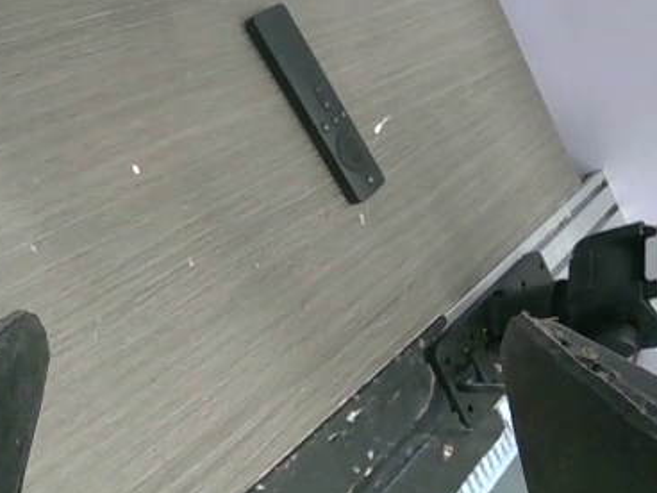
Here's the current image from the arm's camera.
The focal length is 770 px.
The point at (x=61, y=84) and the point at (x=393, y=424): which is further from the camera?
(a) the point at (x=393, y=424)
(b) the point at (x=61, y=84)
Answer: a
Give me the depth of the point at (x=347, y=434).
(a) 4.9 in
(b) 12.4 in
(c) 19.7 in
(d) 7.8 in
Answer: c
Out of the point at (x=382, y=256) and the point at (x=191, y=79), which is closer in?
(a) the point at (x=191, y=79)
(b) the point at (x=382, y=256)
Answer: a
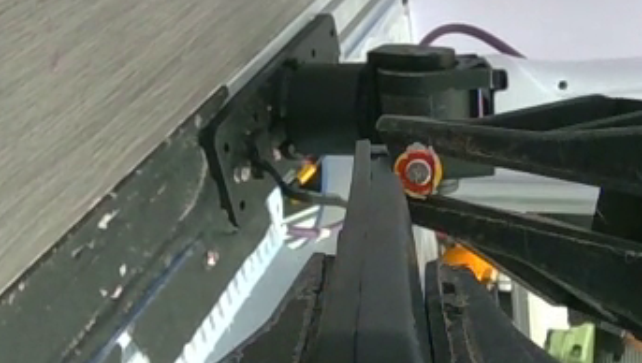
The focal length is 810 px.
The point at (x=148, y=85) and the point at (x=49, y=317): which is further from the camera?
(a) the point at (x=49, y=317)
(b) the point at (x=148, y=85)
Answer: b
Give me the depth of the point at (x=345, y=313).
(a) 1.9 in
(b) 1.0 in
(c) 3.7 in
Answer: c
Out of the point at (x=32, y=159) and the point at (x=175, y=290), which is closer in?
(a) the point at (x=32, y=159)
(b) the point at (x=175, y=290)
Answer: a
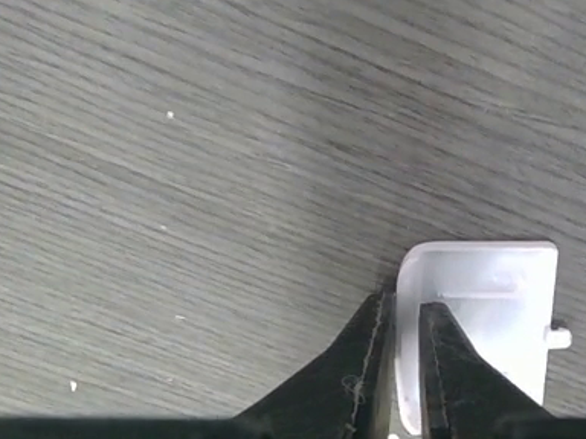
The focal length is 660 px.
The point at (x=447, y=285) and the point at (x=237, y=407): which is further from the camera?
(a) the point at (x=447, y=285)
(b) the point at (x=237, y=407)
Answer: b
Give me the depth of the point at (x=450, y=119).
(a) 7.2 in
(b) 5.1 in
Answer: b
